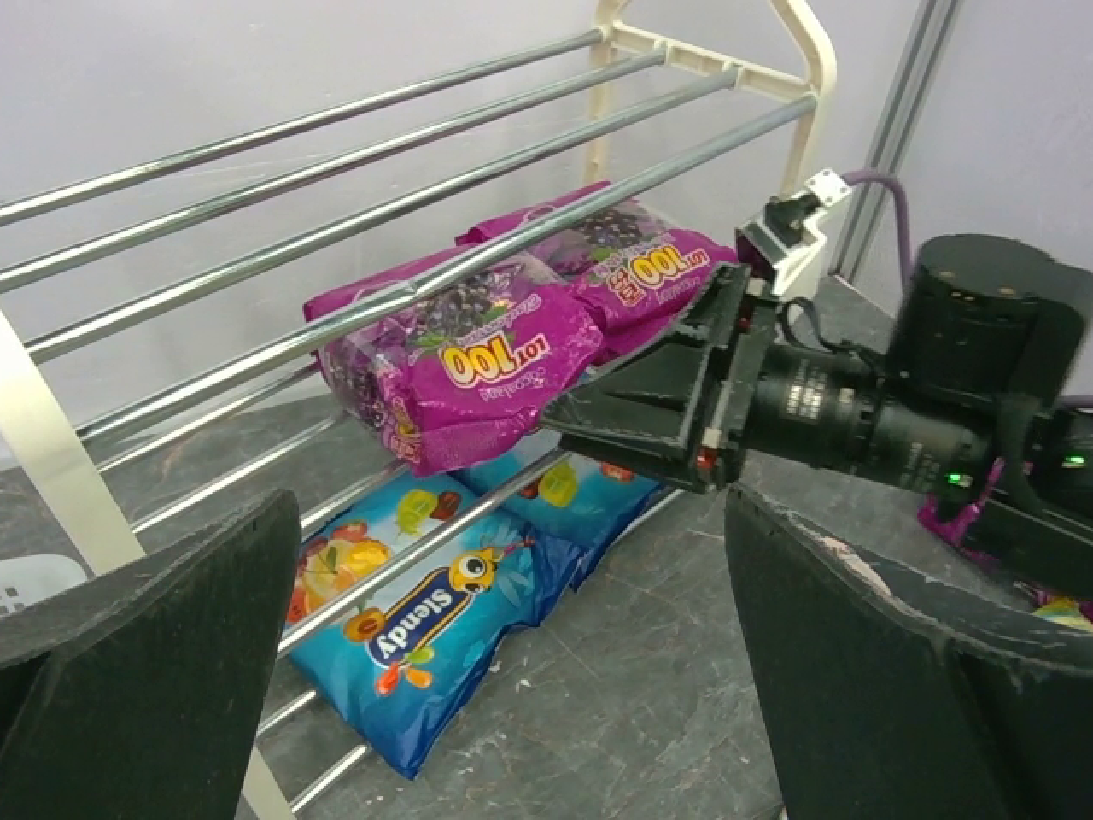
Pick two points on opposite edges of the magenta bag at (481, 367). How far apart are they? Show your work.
Real span ≈ 14.4 cm
Opposite edges: (364, 423), (588, 316)
Span in pixels = sqrt((588 - 364)^2 + (423 - 316)^2) = 248 px
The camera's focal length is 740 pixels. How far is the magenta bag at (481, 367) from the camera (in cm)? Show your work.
Depth = focal length * real span / span in pixels = 740 * 14.4 / 248 = 43.0 cm
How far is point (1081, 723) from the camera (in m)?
0.055
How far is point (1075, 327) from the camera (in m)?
0.266
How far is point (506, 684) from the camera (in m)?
0.538
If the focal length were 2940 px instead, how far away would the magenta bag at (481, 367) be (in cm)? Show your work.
Depth = focal length * real span / span in pixels = 2940 * 14.4 / 248 = 170.7 cm
